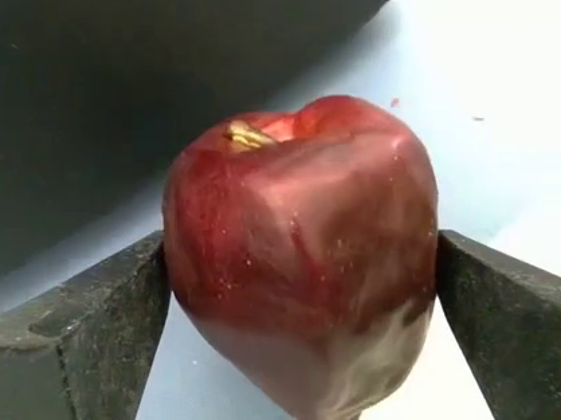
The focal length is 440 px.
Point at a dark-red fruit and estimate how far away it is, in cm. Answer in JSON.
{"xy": [301, 259], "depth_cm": 7.6}
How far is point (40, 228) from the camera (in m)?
0.15
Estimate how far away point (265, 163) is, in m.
0.08
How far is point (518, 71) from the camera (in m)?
0.18
